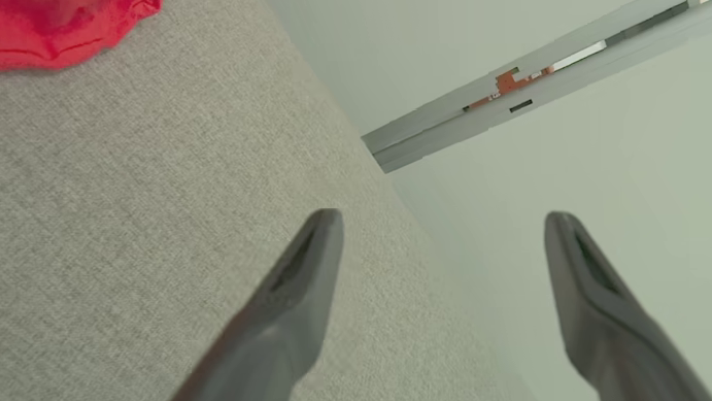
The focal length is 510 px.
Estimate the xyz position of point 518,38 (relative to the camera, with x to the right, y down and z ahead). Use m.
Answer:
(0.221, -0.220, 0.658)

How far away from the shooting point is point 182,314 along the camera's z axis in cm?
22.1

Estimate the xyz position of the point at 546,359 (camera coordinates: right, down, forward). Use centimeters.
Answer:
(38.5, 32.2, 97.2)

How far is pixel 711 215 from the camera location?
2.418ft

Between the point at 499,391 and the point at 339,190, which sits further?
the point at 499,391

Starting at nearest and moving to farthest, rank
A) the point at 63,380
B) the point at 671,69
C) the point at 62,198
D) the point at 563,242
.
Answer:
the point at 563,242
the point at 63,380
the point at 62,198
the point at 671,69

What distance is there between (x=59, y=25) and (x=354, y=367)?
22.4 centimetres

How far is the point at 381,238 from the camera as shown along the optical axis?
1.311 feet

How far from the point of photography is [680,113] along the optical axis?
66.3 centimetres

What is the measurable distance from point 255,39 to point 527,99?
46.7 cm

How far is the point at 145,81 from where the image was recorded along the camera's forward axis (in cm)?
25.5

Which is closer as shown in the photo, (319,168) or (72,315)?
(72,315)

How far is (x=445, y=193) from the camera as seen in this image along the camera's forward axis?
0.809 meters

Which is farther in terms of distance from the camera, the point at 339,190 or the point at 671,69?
the point at 671,69

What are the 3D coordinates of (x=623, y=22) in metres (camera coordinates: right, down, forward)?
(0.352, -0.236, 0.619)

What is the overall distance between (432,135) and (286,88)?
0.426m

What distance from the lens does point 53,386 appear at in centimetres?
17.3

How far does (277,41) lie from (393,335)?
9.28 inches

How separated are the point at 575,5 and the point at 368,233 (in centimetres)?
46.1

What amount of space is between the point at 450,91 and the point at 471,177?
0.483ft

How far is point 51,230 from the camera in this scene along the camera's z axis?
19.0 cm

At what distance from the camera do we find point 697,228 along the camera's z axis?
2.467 feet

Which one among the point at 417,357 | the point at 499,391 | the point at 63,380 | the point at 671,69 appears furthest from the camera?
the point at 671,69
